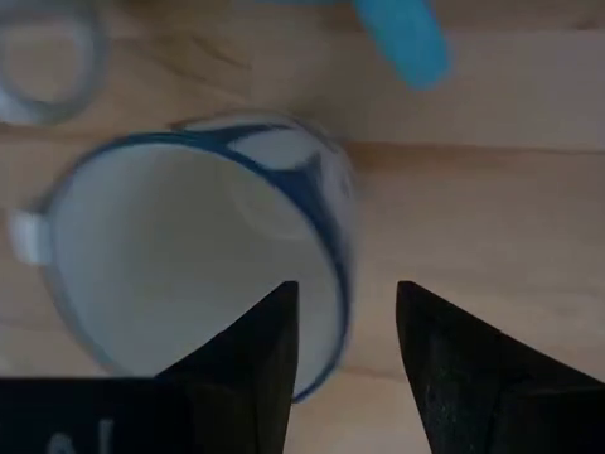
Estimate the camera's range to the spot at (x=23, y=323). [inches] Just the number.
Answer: 11.6
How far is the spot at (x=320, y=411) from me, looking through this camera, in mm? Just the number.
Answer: 261
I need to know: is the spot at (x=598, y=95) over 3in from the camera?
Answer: Yes
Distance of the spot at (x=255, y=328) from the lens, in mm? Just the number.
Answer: 77
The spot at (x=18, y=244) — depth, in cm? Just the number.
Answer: 25.9
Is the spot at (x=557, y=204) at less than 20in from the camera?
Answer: Yes
